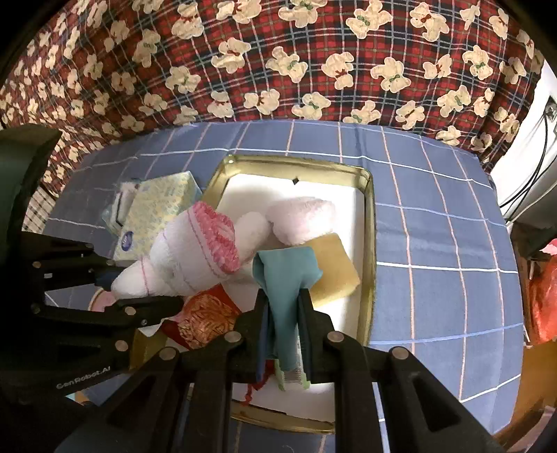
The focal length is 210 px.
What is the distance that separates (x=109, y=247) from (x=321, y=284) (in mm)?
344

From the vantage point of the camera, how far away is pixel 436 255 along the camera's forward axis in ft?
0.765

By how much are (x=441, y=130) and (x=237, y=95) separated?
435 mm

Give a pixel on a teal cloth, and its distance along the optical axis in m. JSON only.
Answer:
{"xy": [285, 275], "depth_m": 0.115}

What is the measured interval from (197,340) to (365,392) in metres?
0.164

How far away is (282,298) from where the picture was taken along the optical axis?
108mm

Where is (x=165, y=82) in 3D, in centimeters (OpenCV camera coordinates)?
(-23.1, -31.3, 29.2)

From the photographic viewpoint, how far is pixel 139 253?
0.676 feet

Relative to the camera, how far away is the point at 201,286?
0.409 feet

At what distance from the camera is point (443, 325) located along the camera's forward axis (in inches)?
7.49

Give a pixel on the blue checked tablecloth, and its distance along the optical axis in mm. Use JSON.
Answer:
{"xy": [434, 227], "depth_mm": 253}

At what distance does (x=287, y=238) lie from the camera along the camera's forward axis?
0.207 m

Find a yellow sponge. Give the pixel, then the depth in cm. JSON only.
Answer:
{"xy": [334, 275], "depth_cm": 18.8}

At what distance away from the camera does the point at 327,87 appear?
1.041 ft

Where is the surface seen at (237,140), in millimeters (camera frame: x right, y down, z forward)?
(-82, -183, 362)

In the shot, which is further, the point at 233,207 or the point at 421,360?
the point at 233,207

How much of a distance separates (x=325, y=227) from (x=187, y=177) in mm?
188

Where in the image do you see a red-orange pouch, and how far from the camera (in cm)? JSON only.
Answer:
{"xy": [205, 313], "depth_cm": 17.8}

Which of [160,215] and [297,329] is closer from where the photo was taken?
[297,329]

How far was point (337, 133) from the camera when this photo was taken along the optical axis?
1.169ft

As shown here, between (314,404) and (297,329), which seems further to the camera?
(314,404)

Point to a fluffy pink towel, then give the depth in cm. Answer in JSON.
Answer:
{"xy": [303, 219], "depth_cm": 20.5}
